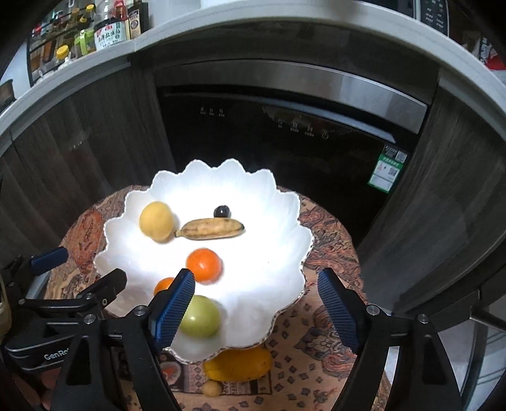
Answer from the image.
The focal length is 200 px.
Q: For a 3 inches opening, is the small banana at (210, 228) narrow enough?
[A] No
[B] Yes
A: B
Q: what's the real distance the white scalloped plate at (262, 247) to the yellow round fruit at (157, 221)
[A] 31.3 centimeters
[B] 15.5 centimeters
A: B
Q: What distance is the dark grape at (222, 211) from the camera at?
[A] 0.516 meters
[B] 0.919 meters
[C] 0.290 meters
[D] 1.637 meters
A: C
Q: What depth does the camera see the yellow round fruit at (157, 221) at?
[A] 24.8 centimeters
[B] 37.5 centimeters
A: A
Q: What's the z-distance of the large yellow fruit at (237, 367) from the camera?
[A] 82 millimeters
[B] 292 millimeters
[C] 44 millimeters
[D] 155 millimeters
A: D
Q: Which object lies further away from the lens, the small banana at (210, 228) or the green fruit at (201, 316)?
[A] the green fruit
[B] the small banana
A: B
